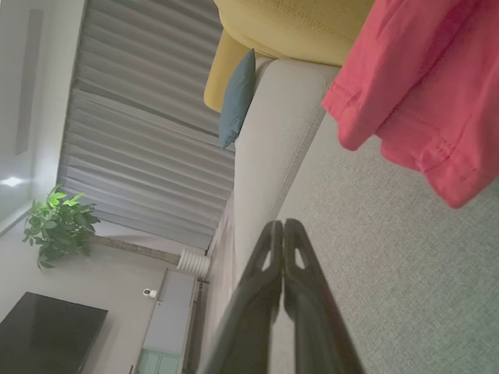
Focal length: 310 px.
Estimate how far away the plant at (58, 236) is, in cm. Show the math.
Real span ≈ 74.3 cm
Edge pixels: (49, 268), (69, 199)
Span in pixels = √((69 − 49)² + (268 − 199)²) = 72 px
Distance = focal length × real span / span in pixels = 310 × 74.3 / 72 = 319.9 cm
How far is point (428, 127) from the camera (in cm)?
14.1
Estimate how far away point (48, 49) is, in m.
3.14
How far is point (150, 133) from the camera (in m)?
3.73
